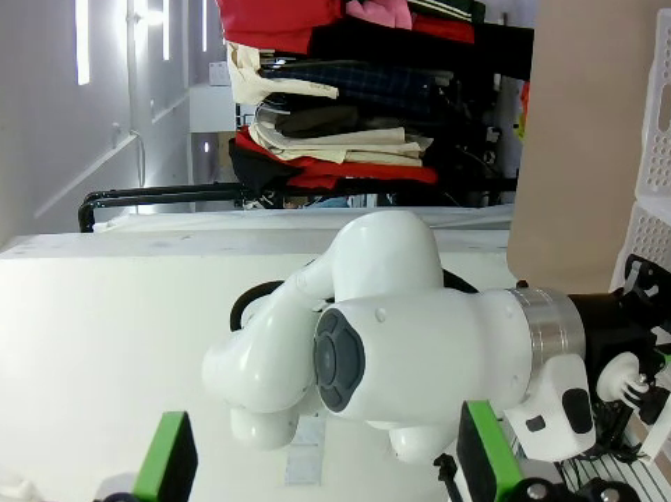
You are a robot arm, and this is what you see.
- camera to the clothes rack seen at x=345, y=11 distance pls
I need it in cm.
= 158.5
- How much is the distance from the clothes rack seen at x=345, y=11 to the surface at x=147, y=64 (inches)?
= 126.4
